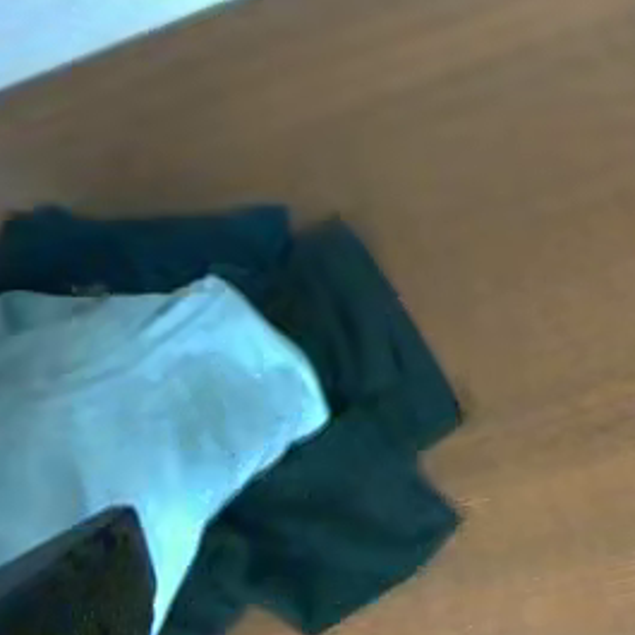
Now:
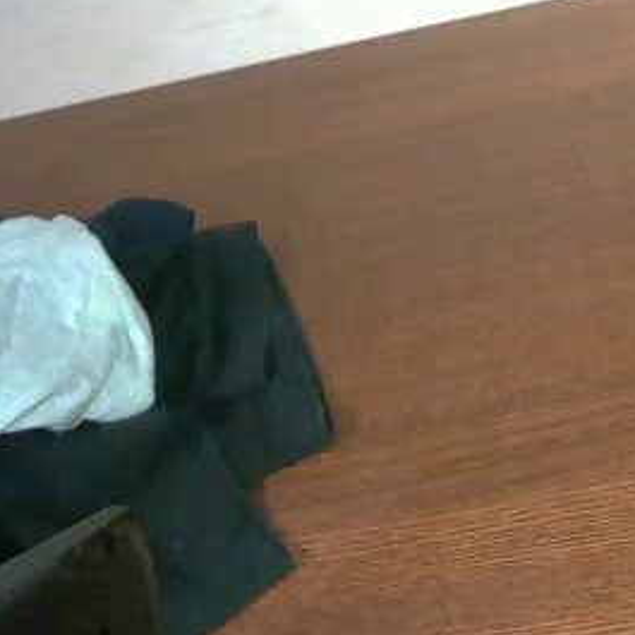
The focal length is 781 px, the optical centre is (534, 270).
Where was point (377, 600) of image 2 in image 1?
[524, 541]
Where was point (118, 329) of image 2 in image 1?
[288, 369]
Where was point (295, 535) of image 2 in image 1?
[455, 496]
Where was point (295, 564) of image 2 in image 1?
[460, 518]
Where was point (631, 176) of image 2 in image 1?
out of view
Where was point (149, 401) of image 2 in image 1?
[326, 415]
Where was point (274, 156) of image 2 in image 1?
[327, 116]
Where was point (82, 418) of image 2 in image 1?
[288, 443]
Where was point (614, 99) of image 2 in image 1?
[633, 31]
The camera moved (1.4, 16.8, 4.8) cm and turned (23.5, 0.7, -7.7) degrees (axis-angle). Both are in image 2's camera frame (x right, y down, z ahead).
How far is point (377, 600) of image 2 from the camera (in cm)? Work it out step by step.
Same point in image 1: (524, 541)
Lens distortion: small
Corrected for the turn = (524, 541) rotated by (-23.5, -0.7, 7.7) degrees = (438, 982)
Disparity in y = 982 - 600 = 382 px
Pixels from centre = 982 - 270 = 712 px
Depth = (focal length * move down - pixels from centre * move ahead) / disparity = (781 * 16.8 - 712 * 4.8) / 382 = (13120.8 - 3417.6) / 382 = 9703.2 / 382 = 25.4 cm
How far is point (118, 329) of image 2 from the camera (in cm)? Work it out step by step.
Same point in image 1: (288, 369)
Lens distortion: small
Corrected for the turn = (288, 369) rotated by (-23.5, -0.7, 7.7) degrees = (205, 691)
Disparity in y = 691 - 329 = 362 px
Pixels from centre = 691 - 270 = 421 px
Depth = (focal length * move down - pixels from centre * move ahead) / disparity = (781 * 16.8 - 421 * 4.8) / 362 = (13120.8 - 2020.8) / 362 = 11100 / 362 = 30.7 cm
